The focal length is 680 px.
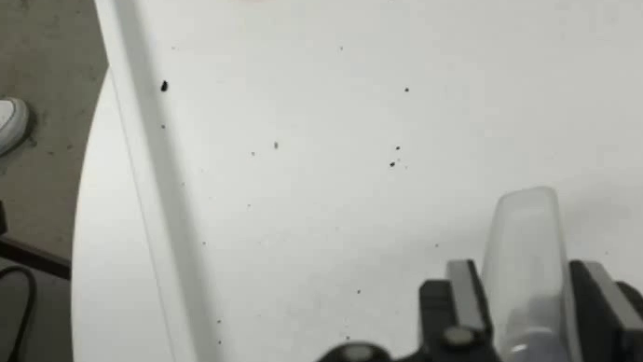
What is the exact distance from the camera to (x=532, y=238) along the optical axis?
0.186 metres

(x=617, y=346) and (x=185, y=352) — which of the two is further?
(x=185, y=352)

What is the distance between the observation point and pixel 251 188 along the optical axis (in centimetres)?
40.4

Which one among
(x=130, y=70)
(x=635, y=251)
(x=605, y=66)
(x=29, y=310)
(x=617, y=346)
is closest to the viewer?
(x=617, y=346)

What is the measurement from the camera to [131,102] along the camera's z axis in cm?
43.3

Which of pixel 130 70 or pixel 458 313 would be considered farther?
pixel 130 70

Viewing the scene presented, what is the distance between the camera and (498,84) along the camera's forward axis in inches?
15.28

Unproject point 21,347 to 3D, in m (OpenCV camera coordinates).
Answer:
(-0.533, 0.301, 1.271)

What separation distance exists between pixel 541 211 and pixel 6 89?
1502mm

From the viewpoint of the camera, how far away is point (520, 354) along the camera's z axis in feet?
0.523

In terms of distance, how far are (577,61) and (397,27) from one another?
0.355 ft

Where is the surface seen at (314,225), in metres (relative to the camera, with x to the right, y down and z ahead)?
(-0.004, 0.025, 0.385)

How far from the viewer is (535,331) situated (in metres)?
0.162

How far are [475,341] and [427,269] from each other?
23.6 cm

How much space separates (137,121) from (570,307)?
318 mm

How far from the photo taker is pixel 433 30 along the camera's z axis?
1.353 feet

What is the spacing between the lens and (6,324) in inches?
51.06

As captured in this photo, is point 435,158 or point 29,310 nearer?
point 435,158

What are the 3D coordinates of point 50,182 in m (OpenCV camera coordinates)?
(-0.519, 0.006, 1.392)

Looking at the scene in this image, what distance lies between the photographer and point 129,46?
1.485 ft

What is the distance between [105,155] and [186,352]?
0.148 meters

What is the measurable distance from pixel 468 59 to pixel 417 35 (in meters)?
0.035

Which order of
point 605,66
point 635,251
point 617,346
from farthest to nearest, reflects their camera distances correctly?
point 605,66
point 635,251
point 617,346
